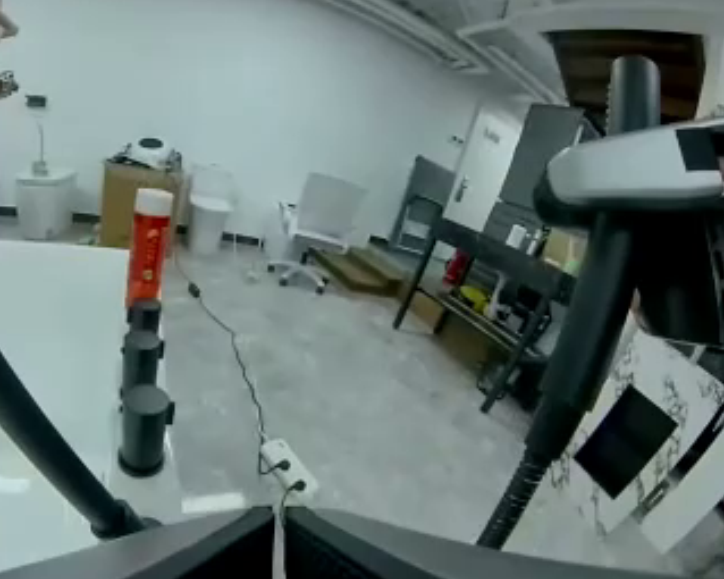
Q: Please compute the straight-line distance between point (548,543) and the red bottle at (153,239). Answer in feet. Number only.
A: 5.4
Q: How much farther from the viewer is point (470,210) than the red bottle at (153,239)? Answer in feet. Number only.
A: 14.4
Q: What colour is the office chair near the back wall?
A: The office chair is white.
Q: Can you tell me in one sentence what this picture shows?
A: It shows a tilted view of a white-walled room with a grey floor, with a white table on the left, an office chair and boxes near the back wall, a dark workbench on the right, and black robot parts in the foreground.
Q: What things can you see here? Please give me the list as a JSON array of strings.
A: ["white table", "orange-red container with a white top", "black cylindrical objects", "white office chair", "cardboard box", "power strip", "black cable", "dark workbench", "door", "robot parts"]
